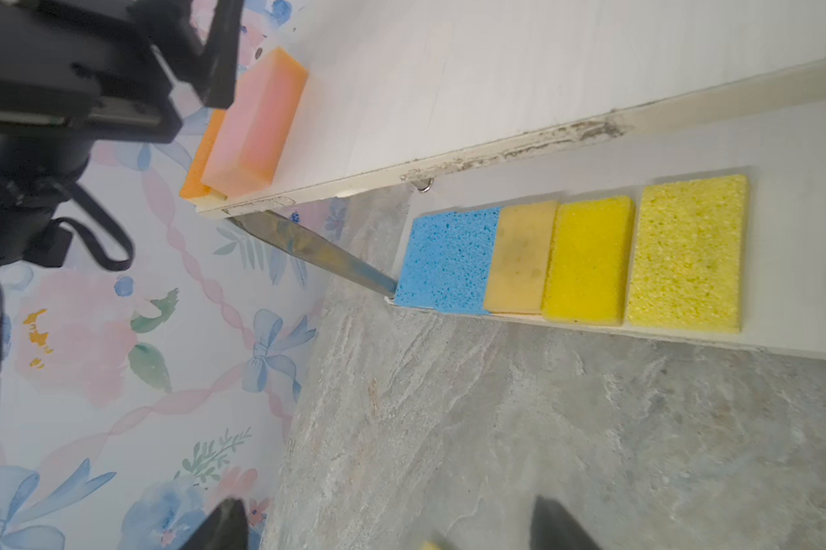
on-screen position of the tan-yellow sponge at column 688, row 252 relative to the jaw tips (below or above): Above
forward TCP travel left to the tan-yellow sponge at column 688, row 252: 0.27 m
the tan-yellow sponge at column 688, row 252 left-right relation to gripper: Right
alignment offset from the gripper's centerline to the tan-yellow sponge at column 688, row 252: 0.25 m to the right and 0.06 m down
